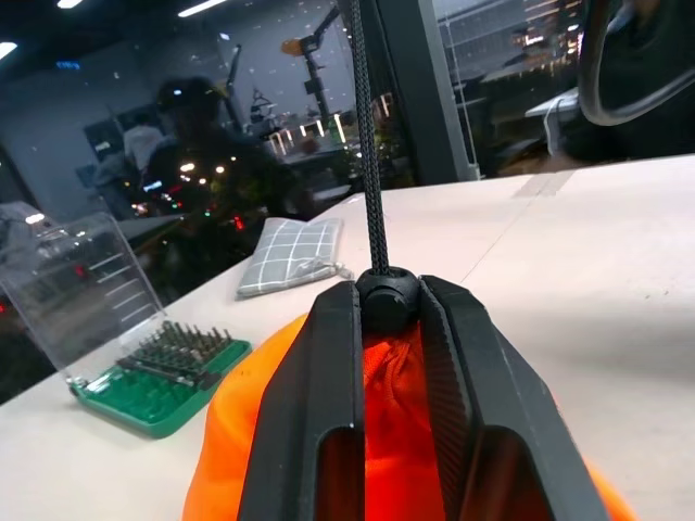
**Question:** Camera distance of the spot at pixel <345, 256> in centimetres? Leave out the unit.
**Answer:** 56.1

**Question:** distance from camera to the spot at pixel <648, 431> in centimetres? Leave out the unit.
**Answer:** 20.2

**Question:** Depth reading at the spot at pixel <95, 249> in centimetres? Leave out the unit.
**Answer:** 41.5

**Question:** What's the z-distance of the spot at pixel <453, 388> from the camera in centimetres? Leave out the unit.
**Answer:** 6.7

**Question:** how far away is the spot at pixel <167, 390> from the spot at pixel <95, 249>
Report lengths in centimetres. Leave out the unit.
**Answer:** 16.4

